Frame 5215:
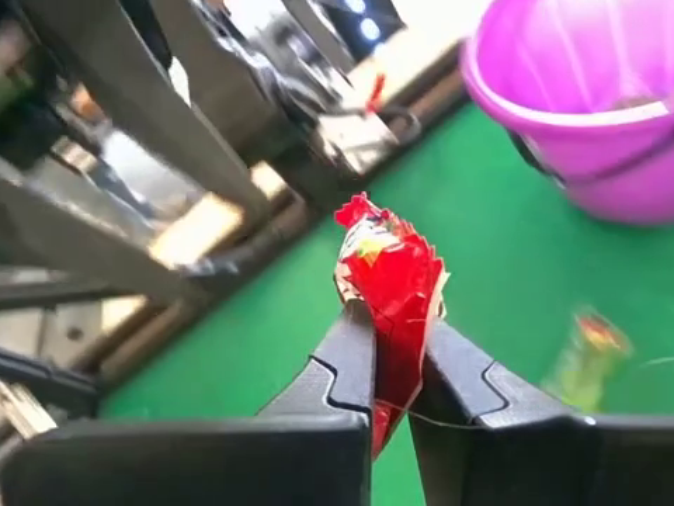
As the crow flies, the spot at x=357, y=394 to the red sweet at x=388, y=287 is 3cm.
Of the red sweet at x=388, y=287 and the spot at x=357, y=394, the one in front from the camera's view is the spot at x=357, y=394.
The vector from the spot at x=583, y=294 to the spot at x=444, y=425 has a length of 26cm.
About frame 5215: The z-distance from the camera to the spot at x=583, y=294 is 29cm.
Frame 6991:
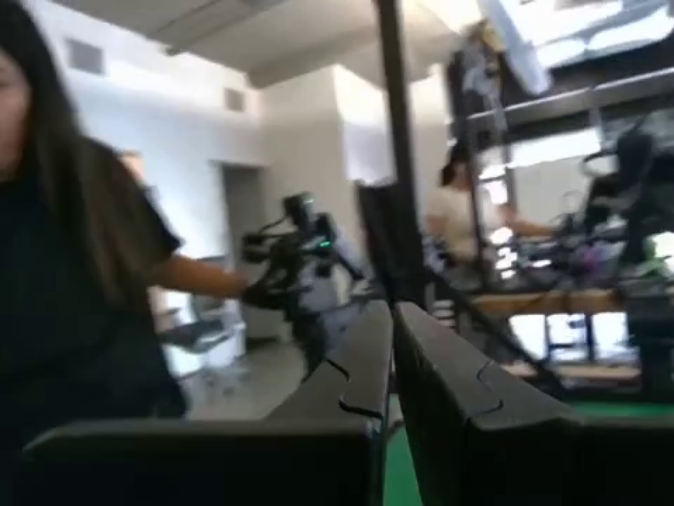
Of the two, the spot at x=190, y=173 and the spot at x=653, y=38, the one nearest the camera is the spot at x=653, y=38.
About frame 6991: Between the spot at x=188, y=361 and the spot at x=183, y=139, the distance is 184cm.
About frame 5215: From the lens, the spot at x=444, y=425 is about 7cm away.
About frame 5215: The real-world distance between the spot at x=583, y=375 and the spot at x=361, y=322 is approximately 23cm.
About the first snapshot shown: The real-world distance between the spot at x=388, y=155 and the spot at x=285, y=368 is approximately 22cm.
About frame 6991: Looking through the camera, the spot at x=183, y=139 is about 391cm away.
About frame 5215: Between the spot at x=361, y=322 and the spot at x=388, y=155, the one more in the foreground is the spot at x=361, y=322.
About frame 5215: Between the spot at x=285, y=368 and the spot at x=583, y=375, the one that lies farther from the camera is the spot at x=285, y=368.
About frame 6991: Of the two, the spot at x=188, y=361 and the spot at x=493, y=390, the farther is the spot at x=188, y=361.
